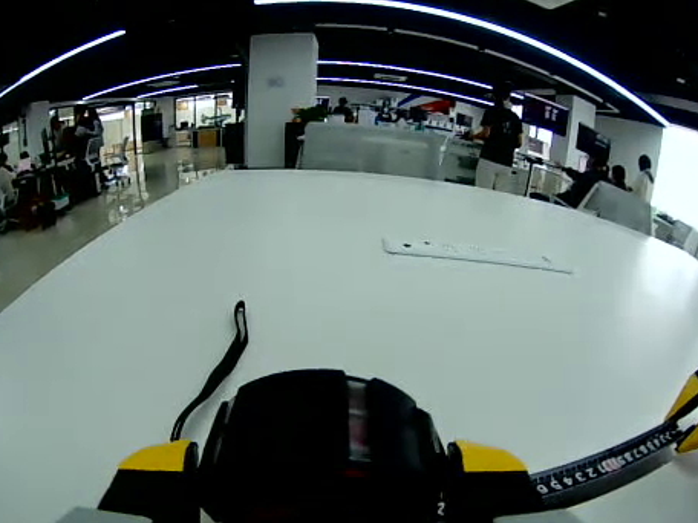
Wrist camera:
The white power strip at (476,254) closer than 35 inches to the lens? yep
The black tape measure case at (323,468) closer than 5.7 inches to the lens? yep
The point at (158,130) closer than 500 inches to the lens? yep
